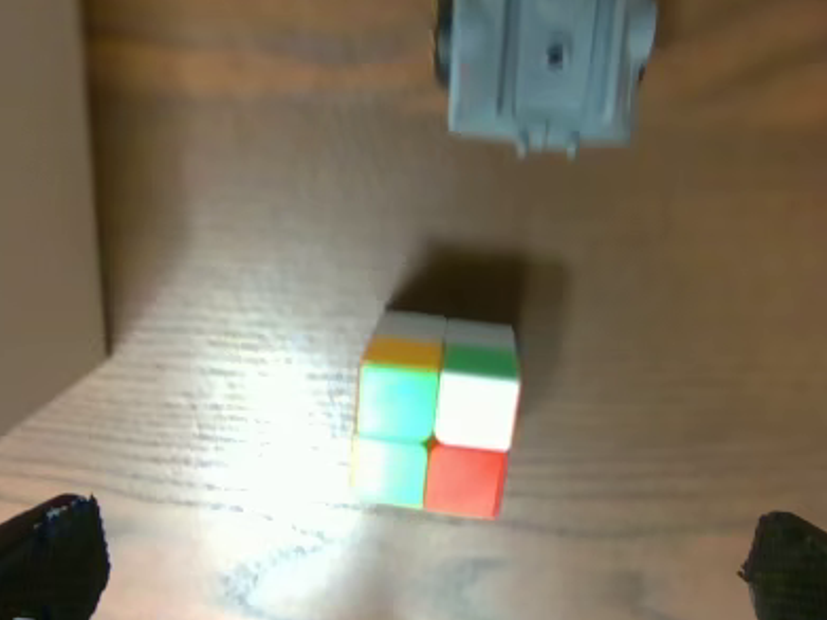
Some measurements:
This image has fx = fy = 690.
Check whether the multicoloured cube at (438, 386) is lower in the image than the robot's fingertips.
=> No.
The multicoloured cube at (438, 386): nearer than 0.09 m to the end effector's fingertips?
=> No.
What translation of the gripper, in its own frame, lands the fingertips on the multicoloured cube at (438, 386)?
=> 0.005 m to the right, then 0.039 m down, then 0.111 m forward.
